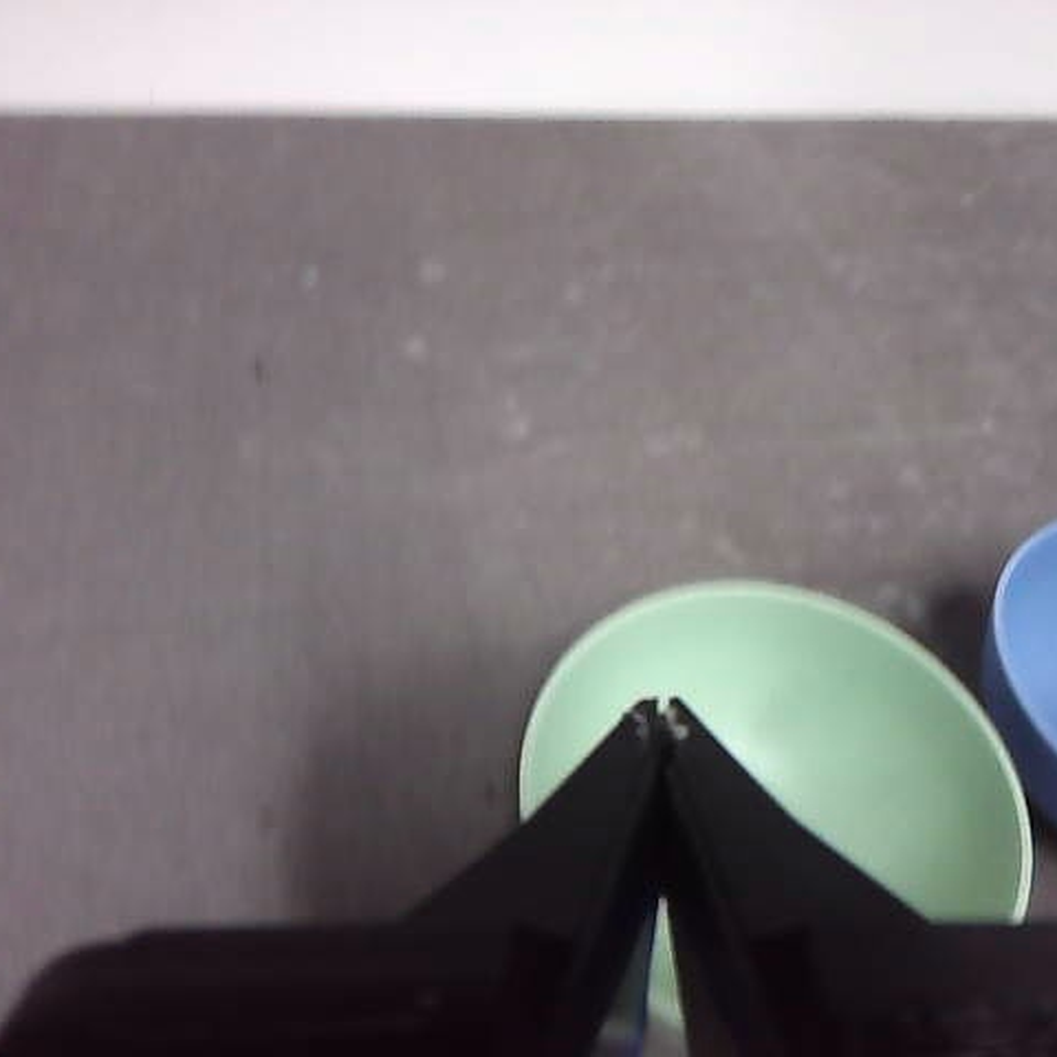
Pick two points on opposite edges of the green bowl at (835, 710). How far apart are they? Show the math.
Physical size ≈ 14.6 cm
Edge pixels: (551, 675), (1021, 791)
Size in pixels = sqrt((1021 - 551)^2 + (791 - 675)^2) = 484 px
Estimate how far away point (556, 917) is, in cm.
7.9
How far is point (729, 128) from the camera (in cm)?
78.0
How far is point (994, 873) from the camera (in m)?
0.291
